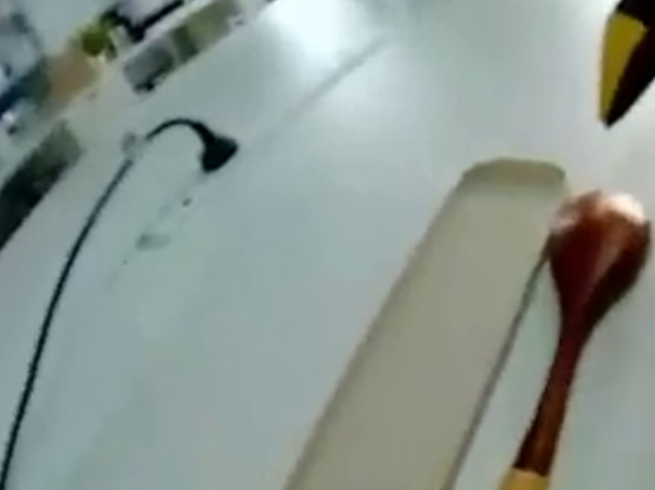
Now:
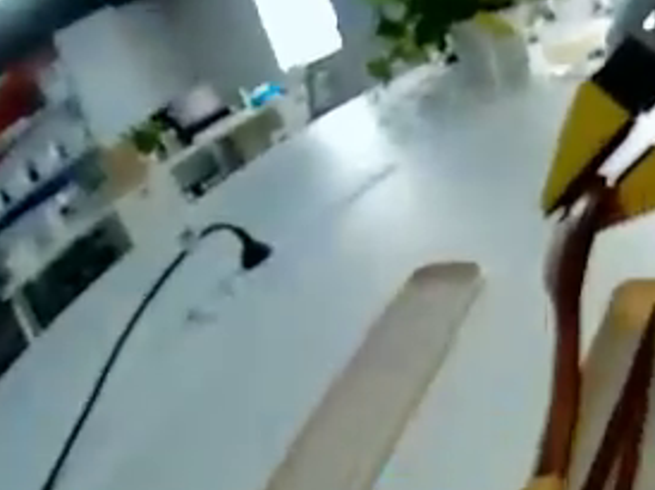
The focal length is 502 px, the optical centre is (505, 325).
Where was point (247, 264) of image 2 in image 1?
[209, 164]
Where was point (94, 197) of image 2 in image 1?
[42, 109]
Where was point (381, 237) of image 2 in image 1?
[383, 125]
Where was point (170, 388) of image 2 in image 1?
[124, 345]
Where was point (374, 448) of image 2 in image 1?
[435, 455]
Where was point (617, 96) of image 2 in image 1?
moved
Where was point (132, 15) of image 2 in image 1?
out of view
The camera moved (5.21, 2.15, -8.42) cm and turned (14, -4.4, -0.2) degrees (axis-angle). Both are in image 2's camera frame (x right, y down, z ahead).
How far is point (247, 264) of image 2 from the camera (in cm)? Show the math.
In image 1: (209, 164)
Lens distortion: too large to triangulate
Depth by eye ≈ 45.8 cm
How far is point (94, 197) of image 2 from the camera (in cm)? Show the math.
In image 1: (42, 109)
Lens distortion: too large to triangulate
Depth by eye ≈ 201.5 cm
